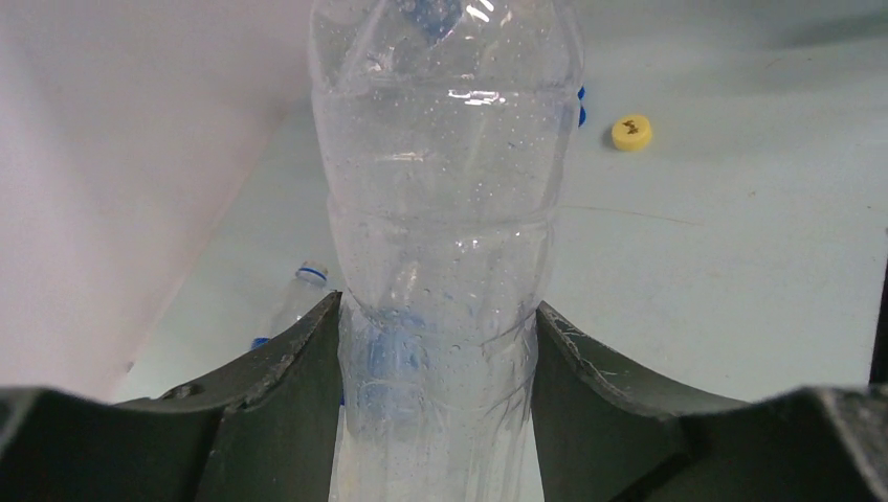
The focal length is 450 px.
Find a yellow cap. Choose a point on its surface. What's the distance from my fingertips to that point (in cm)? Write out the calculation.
Where the fingertips would meet: at (439, 305), depth: about 14.9 cm
Yellow cap: at (630, 133), depth: about 36.8 cm
Ahead = object depth - fingertip depth = 36.8 - 14.9 = 21.9 cm
Right of the fingertips: about 15.3 cm
Down from the fingertips: about -11.5 cm
Straight-line distance = sqrt(ahead^2 + right^2 + down^2) = sqrt(21.9^2 + 15.3^2 + (-11.5)^2) = 29.1 cm
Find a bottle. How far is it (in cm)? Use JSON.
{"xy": [306, 288], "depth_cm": 45.7}
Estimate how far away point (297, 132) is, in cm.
66.3
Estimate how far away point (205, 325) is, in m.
0.551
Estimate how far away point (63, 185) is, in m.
0.523
